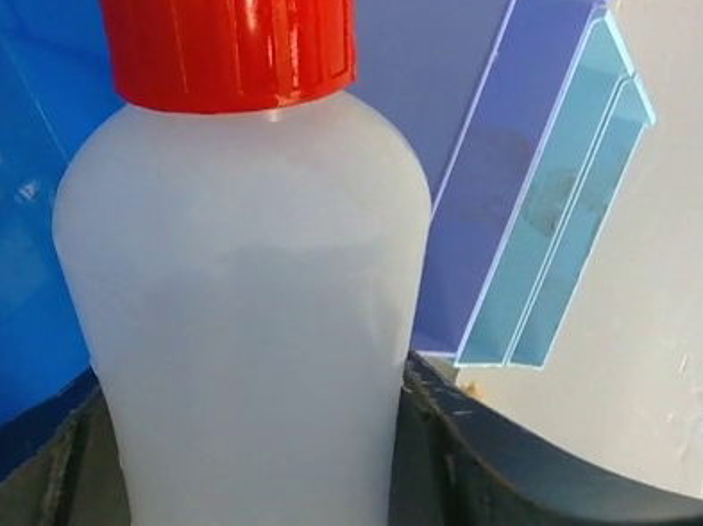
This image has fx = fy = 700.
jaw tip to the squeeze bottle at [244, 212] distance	69 mm
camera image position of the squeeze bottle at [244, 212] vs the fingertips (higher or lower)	higher
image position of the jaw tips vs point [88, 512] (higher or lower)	higher
